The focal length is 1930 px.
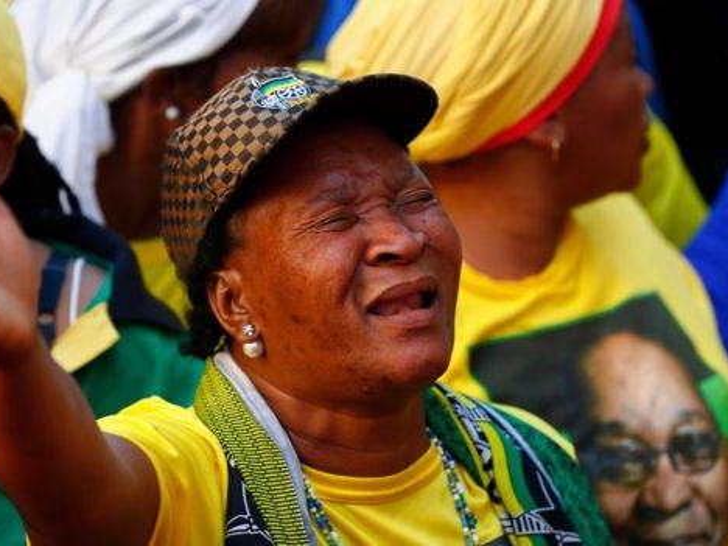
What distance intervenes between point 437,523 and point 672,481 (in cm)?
125

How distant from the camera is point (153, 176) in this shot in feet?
16.1

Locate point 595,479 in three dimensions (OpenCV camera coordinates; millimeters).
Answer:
(498, 446, 4170)

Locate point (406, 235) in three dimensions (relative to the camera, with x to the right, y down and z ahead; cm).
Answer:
(7, -6, 298)

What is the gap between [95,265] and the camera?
413 centimetres

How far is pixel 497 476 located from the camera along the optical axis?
127 inches

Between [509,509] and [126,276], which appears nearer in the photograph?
[509,509]

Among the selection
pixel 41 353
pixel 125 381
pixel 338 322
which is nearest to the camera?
pixel 41 353

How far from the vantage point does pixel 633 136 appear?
14.9ft

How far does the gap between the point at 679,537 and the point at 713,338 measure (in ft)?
1.96

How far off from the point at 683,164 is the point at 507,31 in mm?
2547

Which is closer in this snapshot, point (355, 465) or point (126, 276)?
point (355, 465)

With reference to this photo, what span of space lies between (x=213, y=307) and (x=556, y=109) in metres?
1.51

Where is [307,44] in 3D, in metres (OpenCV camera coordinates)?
(-0.15, -0.61, 5.14)

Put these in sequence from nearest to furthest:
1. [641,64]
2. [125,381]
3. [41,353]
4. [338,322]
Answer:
[41,353]
[338,322]
[125,381]
[641,64]

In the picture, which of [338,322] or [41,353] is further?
[338,322]

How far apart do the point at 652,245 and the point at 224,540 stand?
222 cm

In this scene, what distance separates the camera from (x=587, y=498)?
11.1 feet

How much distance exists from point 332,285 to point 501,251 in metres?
1.51

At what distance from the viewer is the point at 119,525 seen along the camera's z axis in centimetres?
254

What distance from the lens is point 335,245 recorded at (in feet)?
9.70

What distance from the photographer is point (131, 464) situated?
2.61 meters

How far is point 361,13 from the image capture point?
4477 millimetres
